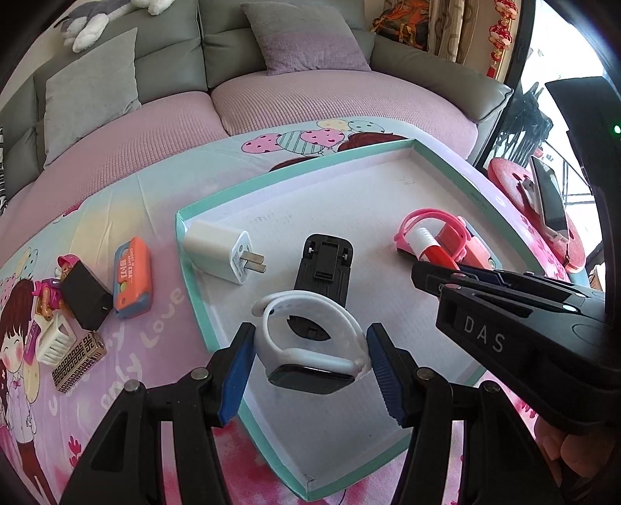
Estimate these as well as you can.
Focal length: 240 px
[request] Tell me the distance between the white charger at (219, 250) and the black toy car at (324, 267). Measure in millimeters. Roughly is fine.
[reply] 69
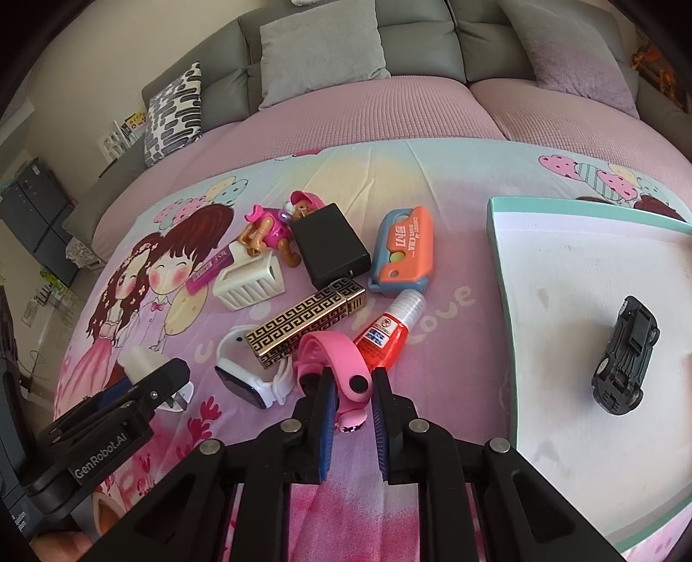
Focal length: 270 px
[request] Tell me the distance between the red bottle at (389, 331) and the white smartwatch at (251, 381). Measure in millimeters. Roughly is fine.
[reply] 83
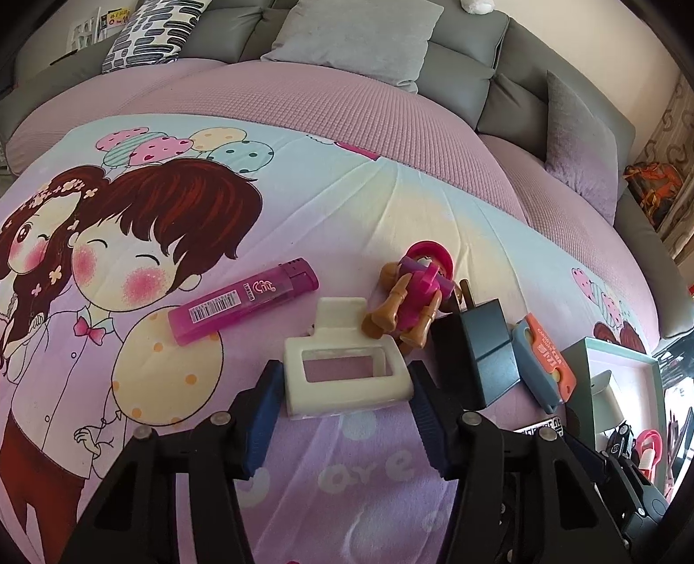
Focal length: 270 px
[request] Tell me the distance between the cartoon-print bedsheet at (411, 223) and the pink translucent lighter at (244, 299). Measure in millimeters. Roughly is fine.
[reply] 143
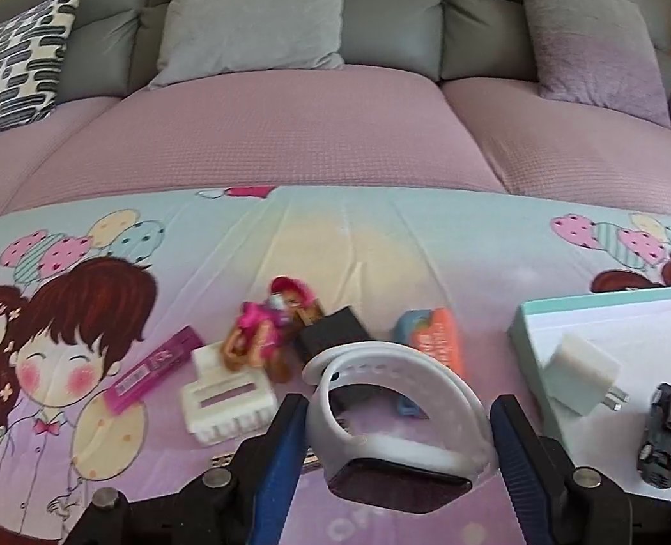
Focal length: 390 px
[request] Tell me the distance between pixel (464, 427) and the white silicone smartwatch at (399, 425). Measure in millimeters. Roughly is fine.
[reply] 116
